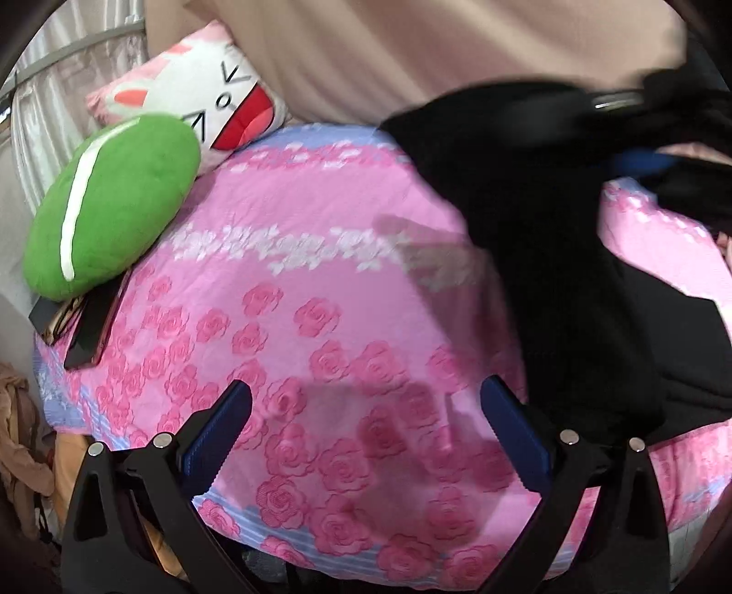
Q: Find the depth of the pink bed at pixel (x=298, y=320). Tell me briefly.
A: Roughly 223 mm.
Q: Estimate the distance from the camera to pixel (x=206, y=346). Tell me briefly.
A: Roughly 207 mm.
Q: closest to cam between pixel (x=261, y=92) and pixel (x=224, y=289)? Tell me briefly.
A: Pixel (x=224, y=289), I think.
Q: Pixel (x=328, y=427) closer than pixel (x=341, y=311)?
A: yep
Q: depth from camera for pixel (x=422, y=270)
Tell me briefly.
A: Roughly 250 mm.
Q: Let me check the distance from the pink bed at pixel (x=298, y=320) to pixel (x=328, y=427). Answer in a sentence.
A: The distance is about 93 mm.
